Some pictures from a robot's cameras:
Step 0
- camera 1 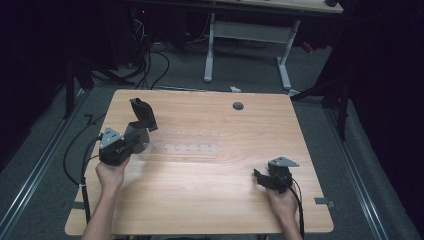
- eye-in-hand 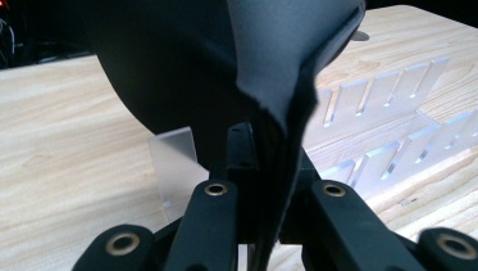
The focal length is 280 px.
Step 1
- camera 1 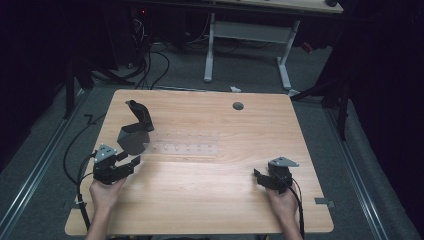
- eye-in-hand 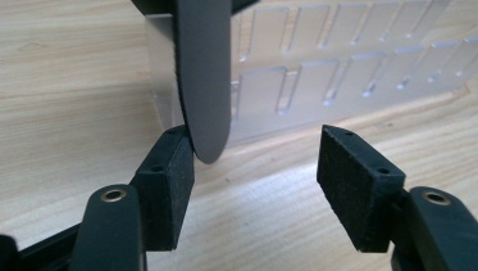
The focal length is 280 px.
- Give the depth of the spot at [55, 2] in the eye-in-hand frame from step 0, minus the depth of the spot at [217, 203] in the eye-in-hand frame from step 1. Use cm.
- 110.9cm
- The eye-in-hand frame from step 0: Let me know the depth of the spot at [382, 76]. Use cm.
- 23.9cm
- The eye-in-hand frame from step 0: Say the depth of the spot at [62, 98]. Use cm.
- 29.7cm
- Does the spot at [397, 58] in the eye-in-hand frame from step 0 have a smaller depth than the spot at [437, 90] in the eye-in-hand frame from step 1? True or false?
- false
